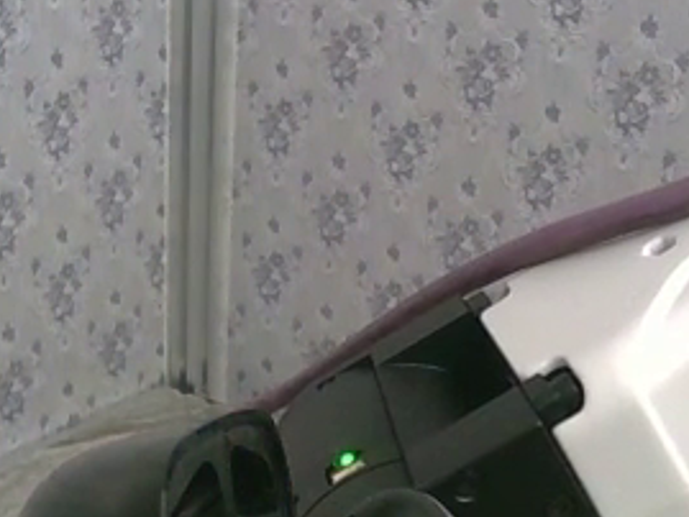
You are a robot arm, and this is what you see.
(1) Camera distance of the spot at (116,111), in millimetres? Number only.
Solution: 826
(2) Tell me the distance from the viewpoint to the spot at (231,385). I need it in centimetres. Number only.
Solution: 94.6
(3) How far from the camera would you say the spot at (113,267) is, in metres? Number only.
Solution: 0.853
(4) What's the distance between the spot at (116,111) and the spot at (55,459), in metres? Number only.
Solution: 0.278
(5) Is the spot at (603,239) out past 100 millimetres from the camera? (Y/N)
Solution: Y
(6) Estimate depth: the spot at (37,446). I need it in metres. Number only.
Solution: 0.765
